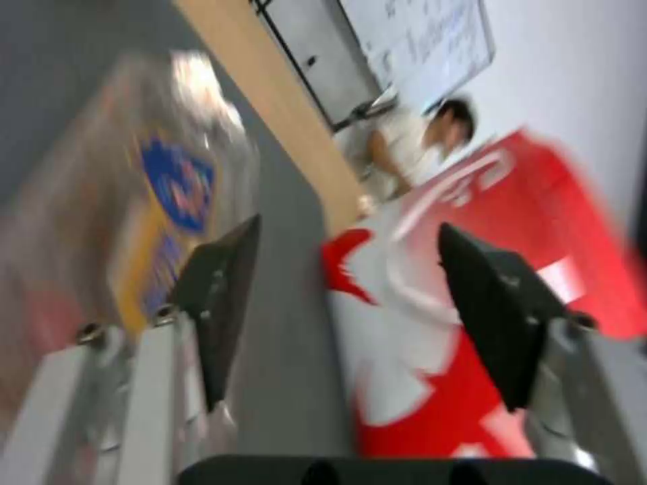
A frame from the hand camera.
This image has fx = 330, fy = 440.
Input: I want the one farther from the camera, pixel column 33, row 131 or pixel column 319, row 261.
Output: Pixel column 319, row 261, I'd say.
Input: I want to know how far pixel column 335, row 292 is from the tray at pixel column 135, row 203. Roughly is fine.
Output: Around 259 mm, point to point.
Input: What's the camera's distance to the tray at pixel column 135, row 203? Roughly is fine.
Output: Approximately 216 mm.
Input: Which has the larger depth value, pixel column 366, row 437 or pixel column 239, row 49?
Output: Pixel column 239, row 49 is deeper.
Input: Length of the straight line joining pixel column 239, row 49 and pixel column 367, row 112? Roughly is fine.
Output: Just about 1968 mm.
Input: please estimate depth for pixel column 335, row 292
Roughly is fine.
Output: Somewhere near 423 mm.
